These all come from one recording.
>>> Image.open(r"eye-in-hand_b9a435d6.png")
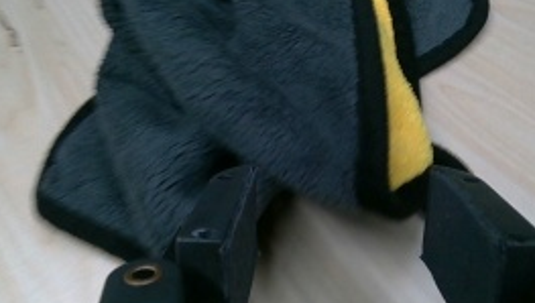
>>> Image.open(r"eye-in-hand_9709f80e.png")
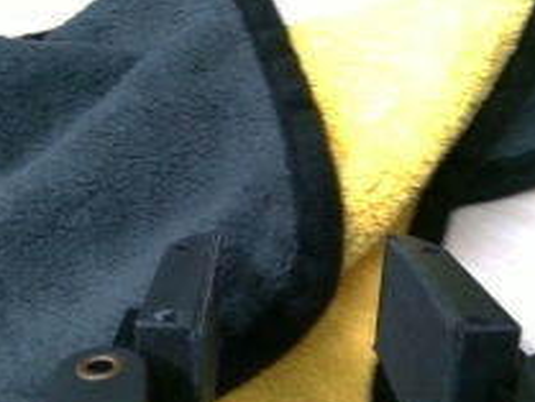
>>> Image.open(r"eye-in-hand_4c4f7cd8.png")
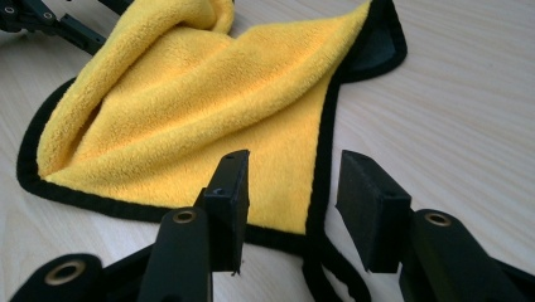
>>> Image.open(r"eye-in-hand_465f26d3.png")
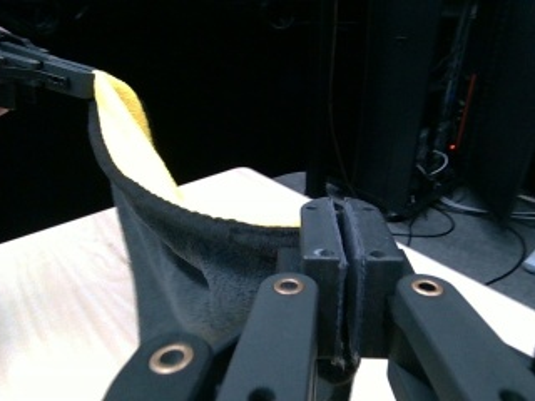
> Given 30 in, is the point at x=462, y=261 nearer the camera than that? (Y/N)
N.
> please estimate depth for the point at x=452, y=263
63 in.
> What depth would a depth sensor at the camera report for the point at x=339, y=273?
3 in.
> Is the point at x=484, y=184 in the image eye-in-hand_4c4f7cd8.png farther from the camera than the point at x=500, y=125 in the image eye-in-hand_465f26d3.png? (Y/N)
N.
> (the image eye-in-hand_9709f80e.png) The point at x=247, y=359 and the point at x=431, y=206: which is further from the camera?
The point at x=431, y=206.
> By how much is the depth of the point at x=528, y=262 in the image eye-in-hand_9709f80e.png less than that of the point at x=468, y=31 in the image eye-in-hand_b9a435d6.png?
4 in.
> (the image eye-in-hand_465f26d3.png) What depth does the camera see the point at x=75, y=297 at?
19 in.
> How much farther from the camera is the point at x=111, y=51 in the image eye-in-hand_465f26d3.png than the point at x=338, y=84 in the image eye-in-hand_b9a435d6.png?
40 in.
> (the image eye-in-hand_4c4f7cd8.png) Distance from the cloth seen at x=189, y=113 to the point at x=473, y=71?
8 in.
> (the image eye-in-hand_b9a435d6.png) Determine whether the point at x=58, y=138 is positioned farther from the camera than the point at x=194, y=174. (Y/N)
Y.
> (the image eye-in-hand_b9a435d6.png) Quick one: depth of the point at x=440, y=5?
10 in.
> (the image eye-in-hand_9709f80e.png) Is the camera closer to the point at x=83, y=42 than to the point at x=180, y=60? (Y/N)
N.
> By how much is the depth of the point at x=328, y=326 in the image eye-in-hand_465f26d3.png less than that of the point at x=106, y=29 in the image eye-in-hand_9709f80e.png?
4 in.
